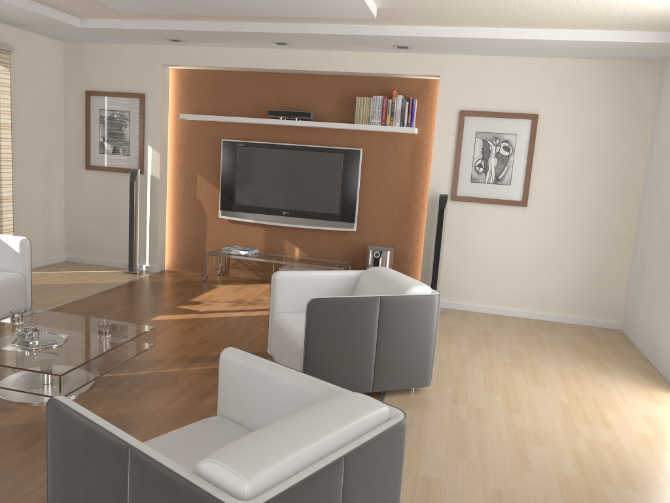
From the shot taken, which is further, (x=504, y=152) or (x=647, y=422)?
(x=504, y=152)

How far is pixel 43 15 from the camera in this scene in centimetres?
517

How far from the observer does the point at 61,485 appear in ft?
5.96

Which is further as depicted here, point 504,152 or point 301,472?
point 504,152

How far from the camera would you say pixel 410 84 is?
6004mm

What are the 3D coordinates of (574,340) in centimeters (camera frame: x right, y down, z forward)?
(213, 79, 516)

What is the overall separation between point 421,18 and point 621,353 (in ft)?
10.6

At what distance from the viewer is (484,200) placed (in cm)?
574

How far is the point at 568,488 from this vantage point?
274 cm

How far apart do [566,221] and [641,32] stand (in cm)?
179

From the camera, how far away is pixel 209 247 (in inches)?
267

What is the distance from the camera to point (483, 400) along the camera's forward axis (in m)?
3.70

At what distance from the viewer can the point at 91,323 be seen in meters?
3.71

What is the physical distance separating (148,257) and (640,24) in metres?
5.32

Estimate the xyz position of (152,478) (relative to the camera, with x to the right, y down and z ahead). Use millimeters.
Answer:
(-475, 589, 1507)

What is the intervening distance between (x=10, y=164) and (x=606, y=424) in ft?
19.3

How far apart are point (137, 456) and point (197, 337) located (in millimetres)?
3018

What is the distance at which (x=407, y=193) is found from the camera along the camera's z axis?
6172mm

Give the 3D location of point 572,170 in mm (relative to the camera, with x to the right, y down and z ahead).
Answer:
(2265, -772, 5540)

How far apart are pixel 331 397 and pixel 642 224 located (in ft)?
14.8

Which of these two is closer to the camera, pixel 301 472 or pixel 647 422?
pixel 301 472

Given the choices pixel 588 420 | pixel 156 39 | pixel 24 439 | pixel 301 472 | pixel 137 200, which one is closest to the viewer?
pixel 301 472

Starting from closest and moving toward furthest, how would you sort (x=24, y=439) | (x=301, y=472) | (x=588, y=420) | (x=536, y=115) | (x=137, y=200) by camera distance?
1. (x=301, y=472)
2. (x=24, y=439)
3. (x=588, y=420)
4. (x=536, y=115)
5. (x=137, y=200)
